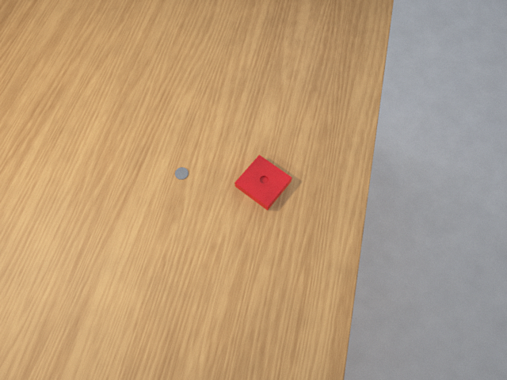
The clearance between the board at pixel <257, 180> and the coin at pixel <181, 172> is 7.7 cm.
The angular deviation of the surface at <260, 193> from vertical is 90°.
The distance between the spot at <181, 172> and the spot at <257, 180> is 12.1 cm.
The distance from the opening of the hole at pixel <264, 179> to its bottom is 0.4 cm.
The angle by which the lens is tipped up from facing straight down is 22°.
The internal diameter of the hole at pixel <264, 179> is 1.3 cm.
